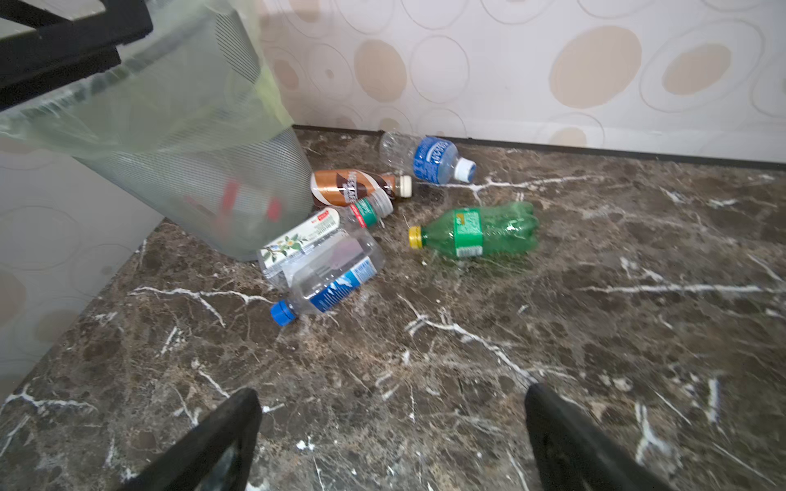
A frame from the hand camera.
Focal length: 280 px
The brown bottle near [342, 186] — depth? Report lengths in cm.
Approximately 43.4 cm.
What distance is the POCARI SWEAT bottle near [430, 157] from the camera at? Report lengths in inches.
Approximately 16.5 in.
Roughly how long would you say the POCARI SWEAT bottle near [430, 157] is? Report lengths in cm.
Approximately 16.3 cm.
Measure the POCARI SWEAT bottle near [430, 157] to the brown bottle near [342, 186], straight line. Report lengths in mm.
Approximately 142 mm.
